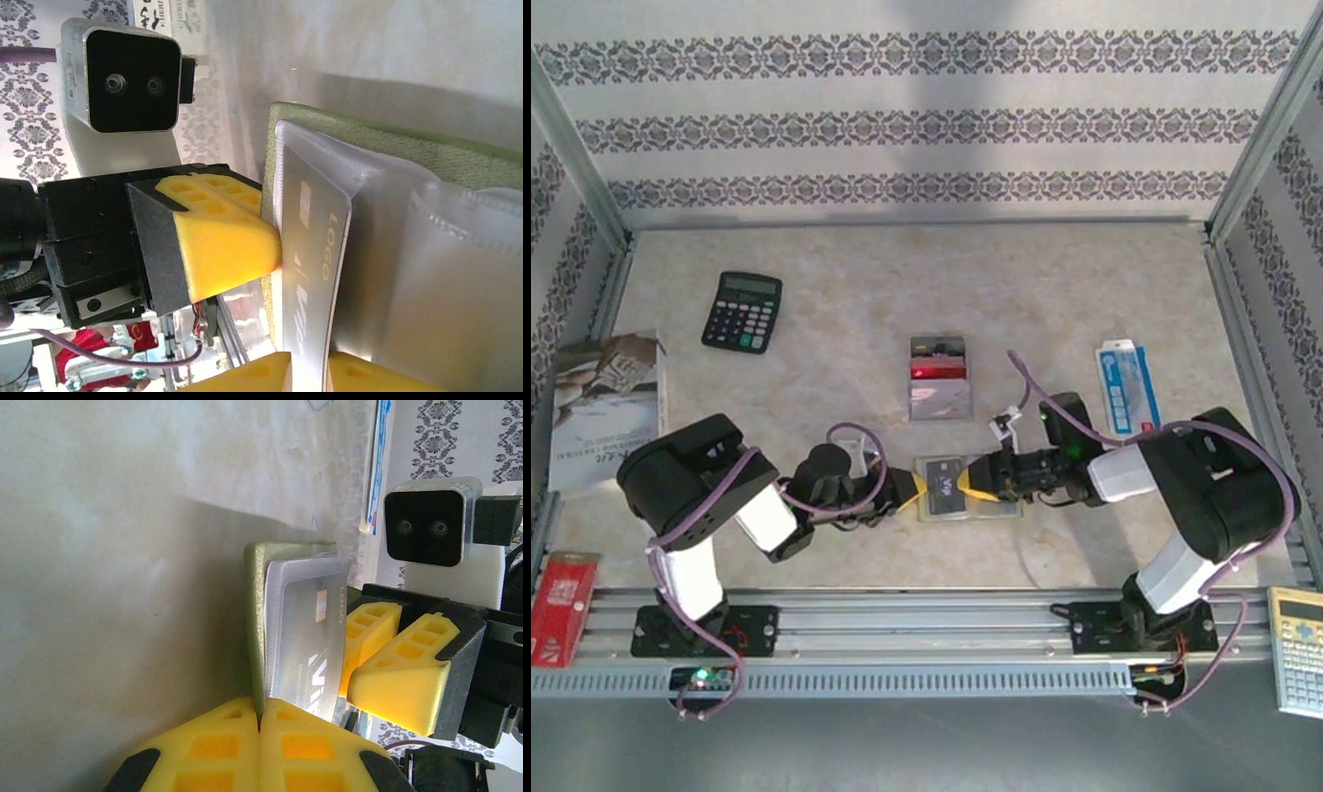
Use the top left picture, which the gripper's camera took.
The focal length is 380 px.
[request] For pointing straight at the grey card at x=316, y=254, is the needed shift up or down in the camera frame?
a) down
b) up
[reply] b
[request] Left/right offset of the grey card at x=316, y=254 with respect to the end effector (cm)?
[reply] Right 0.2cm.
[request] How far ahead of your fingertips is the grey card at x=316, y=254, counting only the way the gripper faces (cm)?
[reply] 2.4cm.
